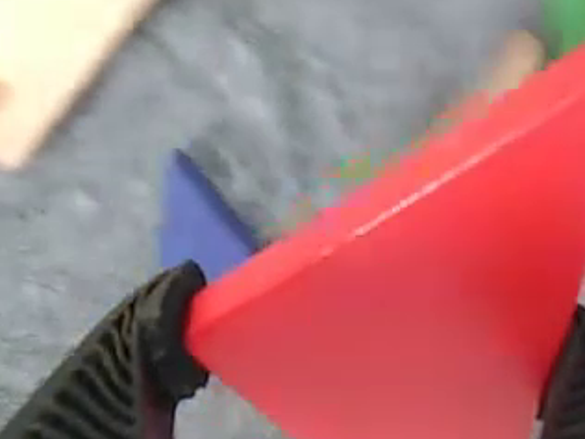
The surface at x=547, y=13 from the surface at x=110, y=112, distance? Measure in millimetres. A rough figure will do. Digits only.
97
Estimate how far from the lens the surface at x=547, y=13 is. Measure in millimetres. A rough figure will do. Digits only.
172
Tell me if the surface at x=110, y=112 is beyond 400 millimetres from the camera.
No.
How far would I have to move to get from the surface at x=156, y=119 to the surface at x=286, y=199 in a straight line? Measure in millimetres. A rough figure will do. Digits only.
34
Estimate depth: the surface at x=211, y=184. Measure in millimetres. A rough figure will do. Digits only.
192
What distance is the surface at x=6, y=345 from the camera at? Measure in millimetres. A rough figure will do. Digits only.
213
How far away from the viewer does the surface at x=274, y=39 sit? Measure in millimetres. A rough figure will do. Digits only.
177
